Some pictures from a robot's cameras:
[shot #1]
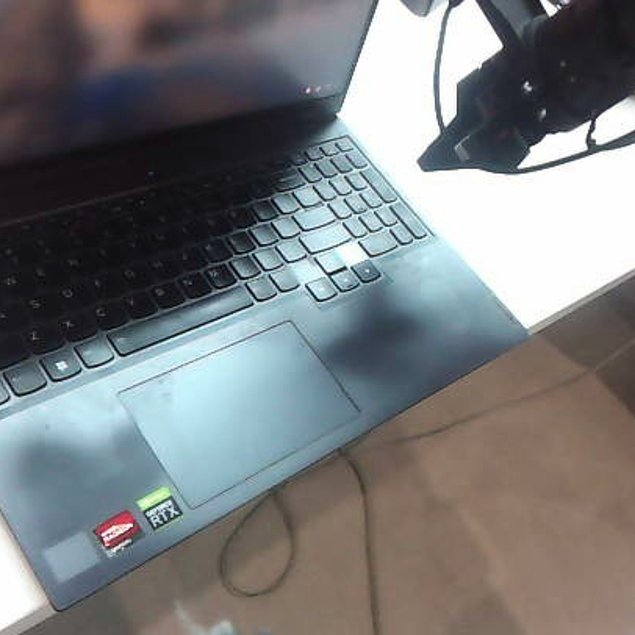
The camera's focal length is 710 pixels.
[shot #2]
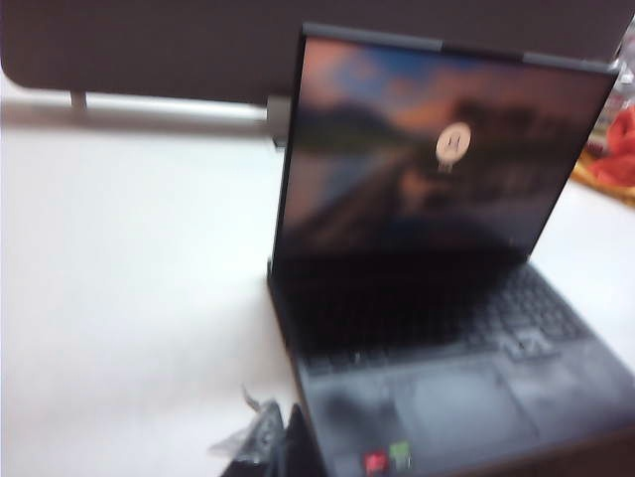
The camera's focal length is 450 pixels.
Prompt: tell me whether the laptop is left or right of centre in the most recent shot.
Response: Right.

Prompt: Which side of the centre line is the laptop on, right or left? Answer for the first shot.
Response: Left.

